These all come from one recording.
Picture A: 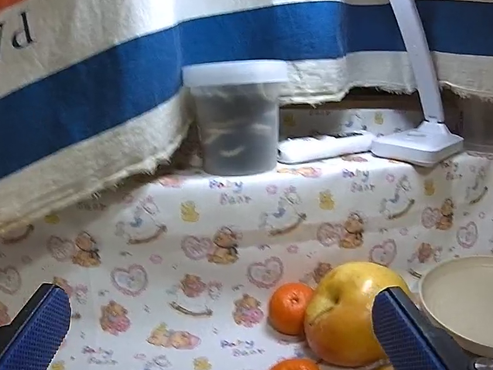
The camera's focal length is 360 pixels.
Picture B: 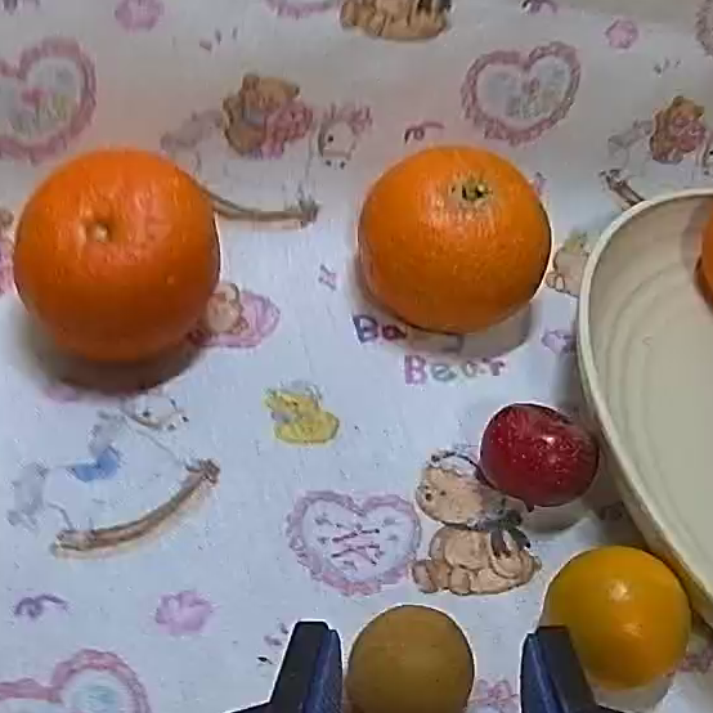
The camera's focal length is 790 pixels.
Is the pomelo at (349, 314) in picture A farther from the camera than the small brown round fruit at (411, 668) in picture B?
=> Yes
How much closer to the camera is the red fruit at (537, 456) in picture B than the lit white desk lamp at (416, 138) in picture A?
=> 19.9 cm
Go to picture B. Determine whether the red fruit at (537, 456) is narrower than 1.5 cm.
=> No
